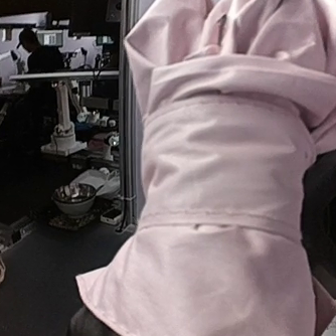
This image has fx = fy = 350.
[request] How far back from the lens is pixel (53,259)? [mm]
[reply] Approximately 753 mm
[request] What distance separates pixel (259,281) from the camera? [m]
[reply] Approximately 0.093 m
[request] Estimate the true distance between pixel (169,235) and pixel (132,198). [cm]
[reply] Approximately 80.2 cm
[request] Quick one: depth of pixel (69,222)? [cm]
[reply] Approximately 88.5 cm
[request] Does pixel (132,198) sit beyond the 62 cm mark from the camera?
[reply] Yes
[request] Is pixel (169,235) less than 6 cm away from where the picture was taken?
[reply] No
